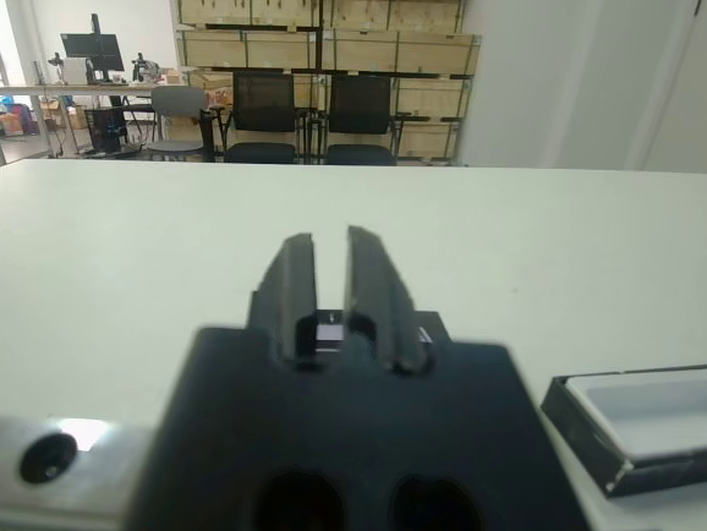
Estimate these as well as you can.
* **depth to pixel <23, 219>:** 37 cm.
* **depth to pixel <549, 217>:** 45 cm.
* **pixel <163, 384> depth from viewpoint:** 18 cm.
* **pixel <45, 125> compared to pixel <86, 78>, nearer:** Pixel <86, 78>.
